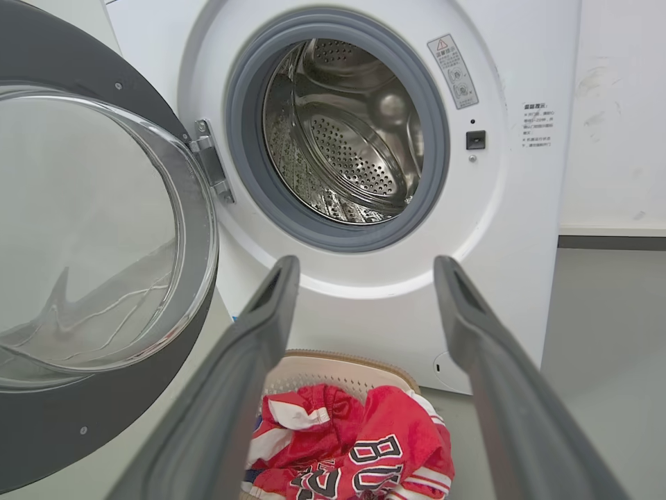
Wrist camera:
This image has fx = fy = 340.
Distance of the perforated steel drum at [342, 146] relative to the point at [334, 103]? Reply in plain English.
The point at [334, 103] and the perforated steel drum at [342, 146] sit about 102mm from each other.
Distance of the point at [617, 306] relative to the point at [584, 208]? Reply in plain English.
The point at [584, 208] and the point at [617, 306] sit about 299mm from each other.
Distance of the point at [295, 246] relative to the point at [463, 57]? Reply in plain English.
The point at [463, 57] and the point at [295, 246] sit about 382mm from each other.
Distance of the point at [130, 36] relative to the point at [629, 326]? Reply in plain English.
The point at [629, 326] and the point at [130, 36] sit about 1061mm from each other.
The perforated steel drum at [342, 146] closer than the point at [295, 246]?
no
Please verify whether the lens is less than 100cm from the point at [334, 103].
yes
